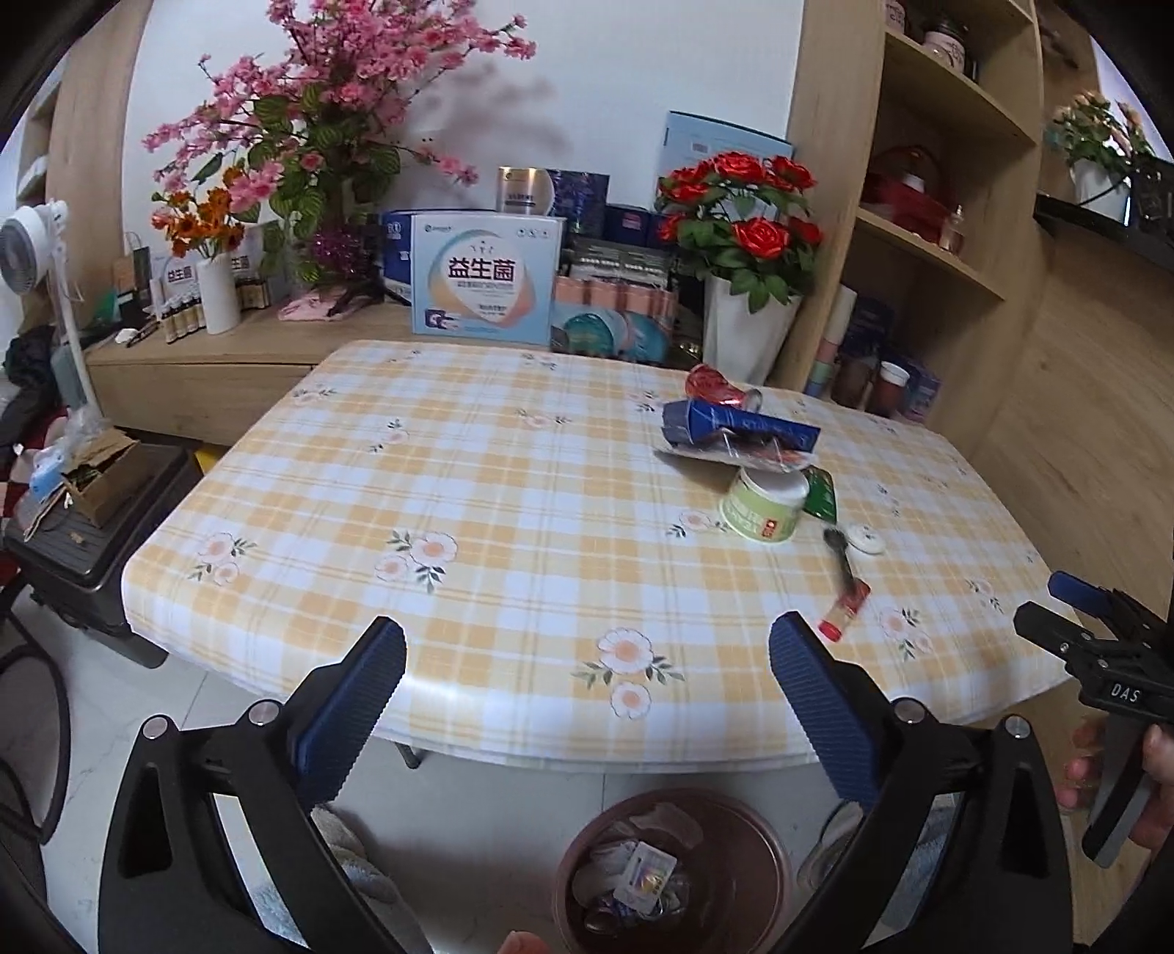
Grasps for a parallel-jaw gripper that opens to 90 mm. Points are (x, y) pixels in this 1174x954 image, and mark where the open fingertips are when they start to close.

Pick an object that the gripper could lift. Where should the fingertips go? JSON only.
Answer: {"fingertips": [[834, 520], [891, 560]]}

